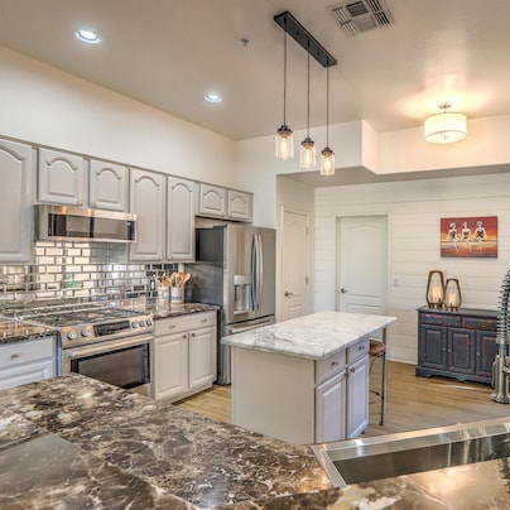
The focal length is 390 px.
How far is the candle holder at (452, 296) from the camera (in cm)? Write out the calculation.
Edges: (454, 277), (452, 310)
Actual size: about 38.8 cm
Size in pixels = sqrt((454 - 452)^2 + (310 - 277)^2) = 33 px
Distance = focal length * actual size / size in pixels = 390 * 38.8 / 33 = 458.5 cm
